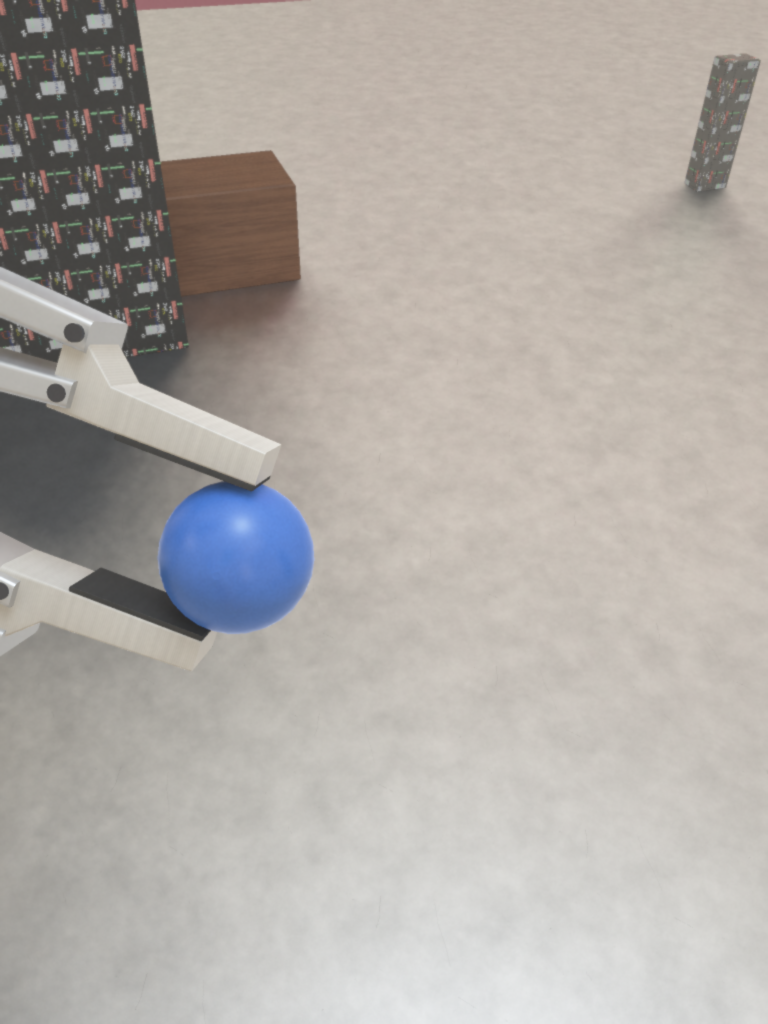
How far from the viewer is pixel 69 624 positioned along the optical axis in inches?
8.77

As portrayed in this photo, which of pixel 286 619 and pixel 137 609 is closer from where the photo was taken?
pixel 137 609

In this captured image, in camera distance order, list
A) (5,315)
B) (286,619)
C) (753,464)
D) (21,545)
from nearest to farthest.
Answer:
(5,315) → (21,545) → (286,619) → (753,464)

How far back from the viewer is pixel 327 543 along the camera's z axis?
148.1 cm

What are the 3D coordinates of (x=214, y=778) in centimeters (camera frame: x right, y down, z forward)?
(-22.2, 34.9, 114.3)

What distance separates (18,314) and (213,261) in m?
1.996

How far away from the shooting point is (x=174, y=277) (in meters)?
1.834

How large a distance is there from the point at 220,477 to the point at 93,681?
1141 millimetres

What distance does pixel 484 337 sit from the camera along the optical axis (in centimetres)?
200.2

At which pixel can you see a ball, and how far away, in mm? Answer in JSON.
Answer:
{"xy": [235, 557], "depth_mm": 206}

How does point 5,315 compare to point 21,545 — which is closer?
point 5,315

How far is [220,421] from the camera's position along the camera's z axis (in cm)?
22.5

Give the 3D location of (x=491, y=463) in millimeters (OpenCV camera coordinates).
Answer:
(204, -92, 1651)

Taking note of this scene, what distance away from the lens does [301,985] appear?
37.55 inches

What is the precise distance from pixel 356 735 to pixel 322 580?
0.301 m

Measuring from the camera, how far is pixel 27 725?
1.201m

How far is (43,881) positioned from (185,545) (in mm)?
1000

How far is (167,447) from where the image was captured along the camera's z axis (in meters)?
0.212
